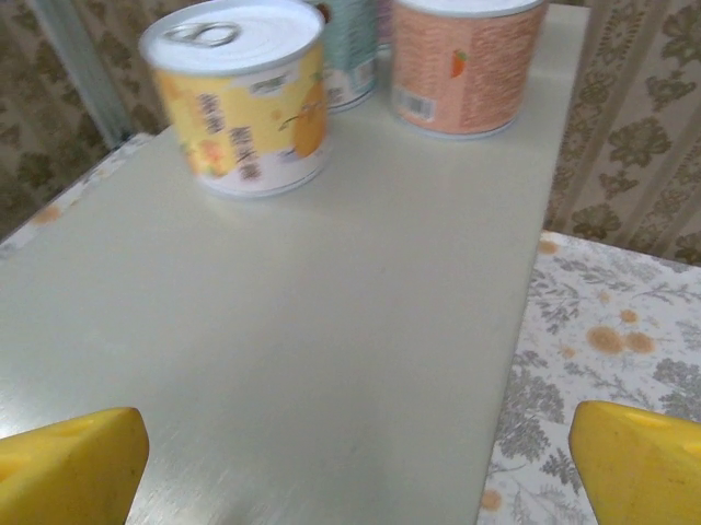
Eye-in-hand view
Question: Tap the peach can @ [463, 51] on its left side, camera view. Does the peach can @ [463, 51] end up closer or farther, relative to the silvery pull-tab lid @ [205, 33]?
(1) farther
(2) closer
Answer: (1)

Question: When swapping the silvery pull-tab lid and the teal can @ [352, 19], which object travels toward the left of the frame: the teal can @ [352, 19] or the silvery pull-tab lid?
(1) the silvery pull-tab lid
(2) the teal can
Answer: (2)

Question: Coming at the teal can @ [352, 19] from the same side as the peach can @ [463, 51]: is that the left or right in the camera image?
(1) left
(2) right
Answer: (2)

